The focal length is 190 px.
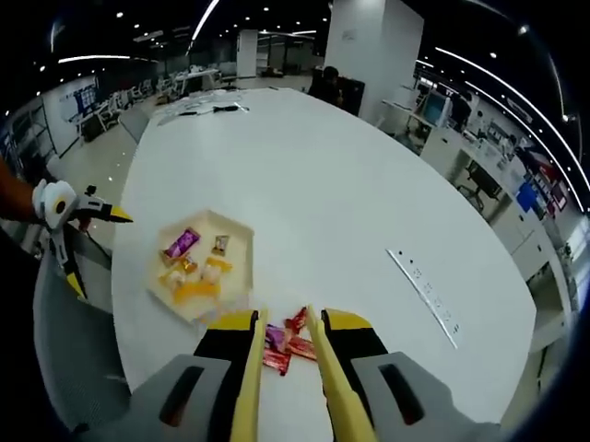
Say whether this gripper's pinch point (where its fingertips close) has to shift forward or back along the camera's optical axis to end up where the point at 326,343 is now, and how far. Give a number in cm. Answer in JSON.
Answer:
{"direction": "back", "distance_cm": 5.8}

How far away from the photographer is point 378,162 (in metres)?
0.642

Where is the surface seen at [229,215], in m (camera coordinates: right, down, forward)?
(-0.135, -0.021, 0.410)

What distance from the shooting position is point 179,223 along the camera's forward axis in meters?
0.345

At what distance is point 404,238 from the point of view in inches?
16.34

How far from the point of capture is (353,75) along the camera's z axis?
2.043 m

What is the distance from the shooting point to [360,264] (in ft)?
1.181

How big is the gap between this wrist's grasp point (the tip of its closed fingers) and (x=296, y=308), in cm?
18.5

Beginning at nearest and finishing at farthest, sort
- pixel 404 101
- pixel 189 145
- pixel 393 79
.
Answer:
pixel 189 145
pixel 404 101
pixel 393 79

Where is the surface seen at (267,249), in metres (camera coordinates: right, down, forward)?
(-0.044, 0.044, 0.365)

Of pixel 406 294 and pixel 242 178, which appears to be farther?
pixel 242 178

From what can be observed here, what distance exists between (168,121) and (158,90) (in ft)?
19.237

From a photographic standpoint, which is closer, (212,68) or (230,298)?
(230,298)

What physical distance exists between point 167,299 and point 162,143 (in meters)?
0.693

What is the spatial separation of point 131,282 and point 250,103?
1135 mm

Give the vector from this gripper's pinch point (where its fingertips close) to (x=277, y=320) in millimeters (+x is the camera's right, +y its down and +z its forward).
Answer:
(-34, 94, 151)

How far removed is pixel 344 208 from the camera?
45.8cm

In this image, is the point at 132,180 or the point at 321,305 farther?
the point at 132,180

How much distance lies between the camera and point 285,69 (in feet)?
15.052

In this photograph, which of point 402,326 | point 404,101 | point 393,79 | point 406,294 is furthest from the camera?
point 393,79

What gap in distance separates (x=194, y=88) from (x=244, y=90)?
13.124 ft

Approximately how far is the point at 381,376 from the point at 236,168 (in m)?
0.557

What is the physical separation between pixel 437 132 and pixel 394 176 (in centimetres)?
170.0

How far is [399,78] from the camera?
6.179ft

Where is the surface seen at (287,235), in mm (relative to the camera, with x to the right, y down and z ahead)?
(-8, 19, 391)

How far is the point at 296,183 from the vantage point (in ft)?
1.647

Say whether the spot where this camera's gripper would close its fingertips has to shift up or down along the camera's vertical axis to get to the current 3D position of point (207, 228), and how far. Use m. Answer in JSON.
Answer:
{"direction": "up", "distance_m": 0.049}
